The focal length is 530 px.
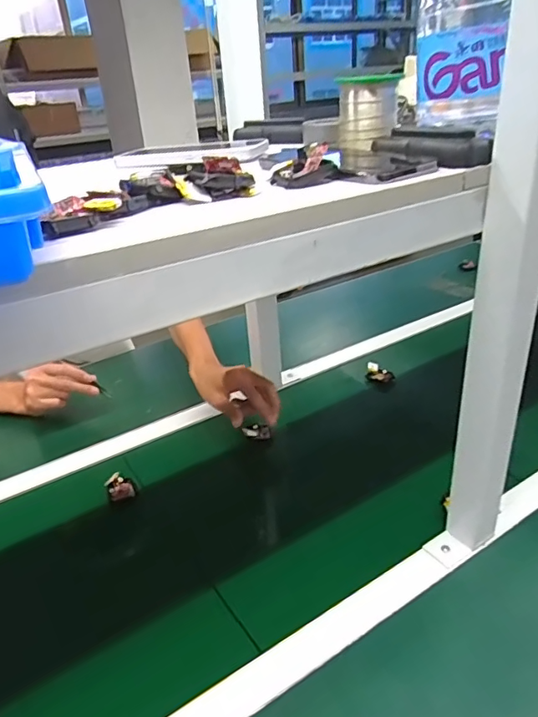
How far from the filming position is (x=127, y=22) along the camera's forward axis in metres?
2.222

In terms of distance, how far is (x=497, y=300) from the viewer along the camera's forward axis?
0.464 metres

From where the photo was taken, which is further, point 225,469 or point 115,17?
point 115,17

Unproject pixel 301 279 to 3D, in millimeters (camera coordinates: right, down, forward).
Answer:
(23, -56, 374)

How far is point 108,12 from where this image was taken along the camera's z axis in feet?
7.301

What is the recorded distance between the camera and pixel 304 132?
1.915 ft

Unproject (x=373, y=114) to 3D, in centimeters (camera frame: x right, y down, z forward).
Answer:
(10.1, -23.5, 50.6)

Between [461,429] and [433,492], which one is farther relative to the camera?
[433,492]

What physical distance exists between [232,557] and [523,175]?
0.649 metres

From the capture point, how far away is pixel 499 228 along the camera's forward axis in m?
0.441

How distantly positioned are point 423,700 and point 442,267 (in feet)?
2.761

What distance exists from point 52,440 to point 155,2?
207.9 centimetres

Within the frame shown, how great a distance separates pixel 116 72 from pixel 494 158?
7.939 ft

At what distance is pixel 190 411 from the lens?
796 mm

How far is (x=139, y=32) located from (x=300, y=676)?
2.506 meters

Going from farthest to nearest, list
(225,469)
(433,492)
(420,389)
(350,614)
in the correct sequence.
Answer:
(420,389)
(225,469)
(433,492)
(350,614)

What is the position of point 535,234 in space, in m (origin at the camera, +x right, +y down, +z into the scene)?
(0.220, -0.102, 0.433)

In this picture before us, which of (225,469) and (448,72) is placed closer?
(448,72)

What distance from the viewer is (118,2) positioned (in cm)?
218.6

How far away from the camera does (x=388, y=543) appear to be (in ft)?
2.326

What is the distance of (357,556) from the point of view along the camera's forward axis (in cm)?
73.3

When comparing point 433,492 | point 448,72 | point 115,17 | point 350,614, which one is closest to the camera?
point 448,72

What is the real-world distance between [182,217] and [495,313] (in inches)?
11.45
